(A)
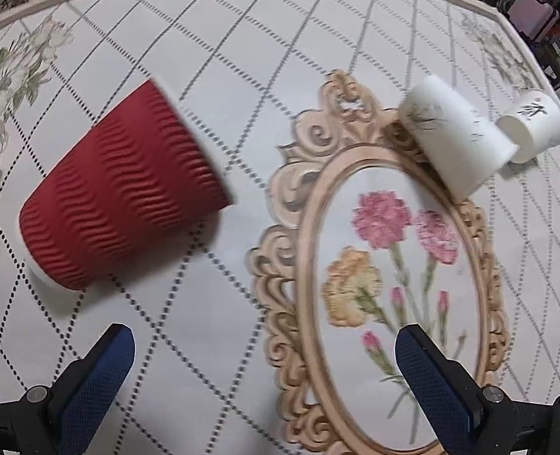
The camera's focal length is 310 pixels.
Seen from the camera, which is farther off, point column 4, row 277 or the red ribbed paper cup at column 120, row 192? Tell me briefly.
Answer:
Farther: point column 4, row 277
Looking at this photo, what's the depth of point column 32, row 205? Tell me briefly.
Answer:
About 12.2 centimeters from the camera.
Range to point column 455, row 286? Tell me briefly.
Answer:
21.8 centimeters from the camera.
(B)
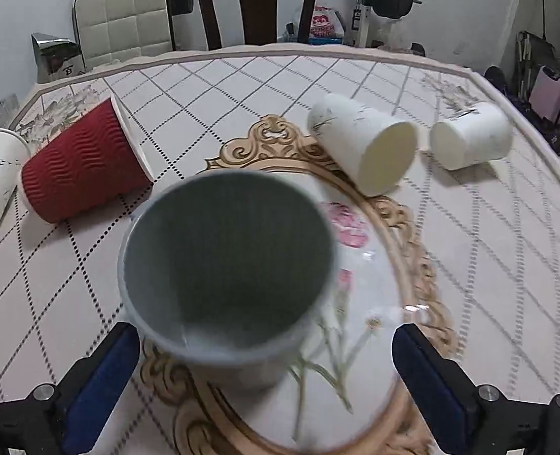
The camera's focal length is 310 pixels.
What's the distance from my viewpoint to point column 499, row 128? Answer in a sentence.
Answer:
It's about 26.4 centimeters away.
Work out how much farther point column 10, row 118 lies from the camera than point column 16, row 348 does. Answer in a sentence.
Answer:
I'd say 20.0 centimeters.
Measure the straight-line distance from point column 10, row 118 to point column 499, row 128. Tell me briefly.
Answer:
Straight line: 70.7 centimeters.
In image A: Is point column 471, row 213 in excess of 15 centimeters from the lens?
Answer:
yes
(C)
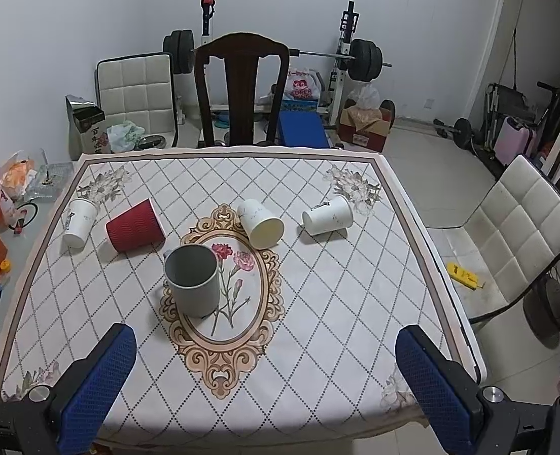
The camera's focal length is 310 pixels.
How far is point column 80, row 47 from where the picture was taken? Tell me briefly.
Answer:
Depth: 101.7 centimeters.
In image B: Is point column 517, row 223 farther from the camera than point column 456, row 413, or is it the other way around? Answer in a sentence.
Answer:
I'd go with point column 517, row 223.
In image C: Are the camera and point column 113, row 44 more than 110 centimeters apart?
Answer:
yes
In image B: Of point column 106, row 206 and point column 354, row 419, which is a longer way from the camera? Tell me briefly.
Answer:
Probably point column 106, row 206.
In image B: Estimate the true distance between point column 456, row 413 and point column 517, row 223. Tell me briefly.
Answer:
Best guess: 28.5 centimeters.
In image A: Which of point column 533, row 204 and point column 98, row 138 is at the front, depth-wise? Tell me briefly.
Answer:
point column 98, row 138
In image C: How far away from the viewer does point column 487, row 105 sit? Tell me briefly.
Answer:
About 241.3 centimeters.
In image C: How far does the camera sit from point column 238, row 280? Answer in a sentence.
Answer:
Its depth is about 55.3 centimeters.
